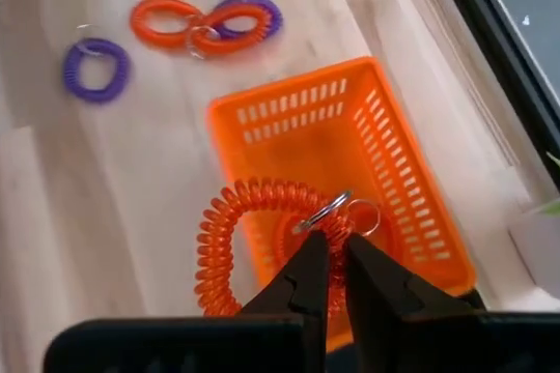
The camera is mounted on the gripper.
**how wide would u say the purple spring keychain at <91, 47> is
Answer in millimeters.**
Something like 48 mm.

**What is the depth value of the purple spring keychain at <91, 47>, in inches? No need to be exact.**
Approximately 10 in.

